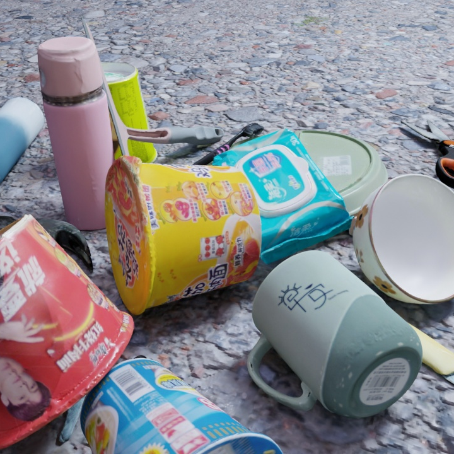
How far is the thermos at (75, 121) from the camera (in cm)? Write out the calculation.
Edges: (64, 37), (96, 229)
Real span across the view: about 20.9 cm
Span in pixels = sqrt((96 - 64)^2 + (229 - 37)^2) = 195 px
Focal length: about 580 px
Depth = focal length * real span / span in pixels = 580 * 20.9 / 195 = 62.2 cm
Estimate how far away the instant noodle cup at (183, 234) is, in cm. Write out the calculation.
Edges: (132, 156), (132, 314)
Real span across the view: about 14.2 cm
Span in pixels = 314 - 156 = 158 px
Depth = focal length * real span / span in pixels = 580 * 14.2 / 158 = 52.1 cm
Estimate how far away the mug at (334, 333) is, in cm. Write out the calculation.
Edges: (248, 356), (422, 355)
Real span across the view: about 12.9 cm
Span in pixels = sqrt((422 - 248)^2 + (356 - 355)^2) = 174 px
Depth = focal length * real span / span in pixels = 580 * 12.9 / 174 = 43.0 cm
